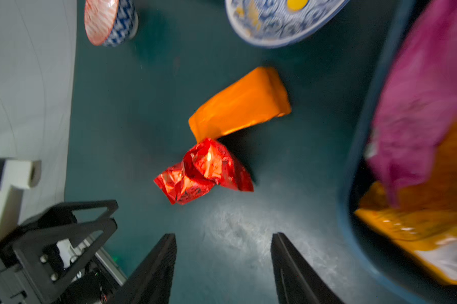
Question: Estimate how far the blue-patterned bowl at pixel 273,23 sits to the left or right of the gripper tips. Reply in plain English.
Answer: Just about 5.9 centimeters to the right.

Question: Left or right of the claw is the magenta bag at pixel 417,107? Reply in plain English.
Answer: My answer: right.

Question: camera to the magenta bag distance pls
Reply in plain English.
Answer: About 8.9 centimeters.

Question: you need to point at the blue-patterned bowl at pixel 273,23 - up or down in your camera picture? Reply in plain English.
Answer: Camera frame says up.

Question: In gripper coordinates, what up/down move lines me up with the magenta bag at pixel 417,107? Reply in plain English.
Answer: It's 6.7 centimeters up in the gripper's frame.

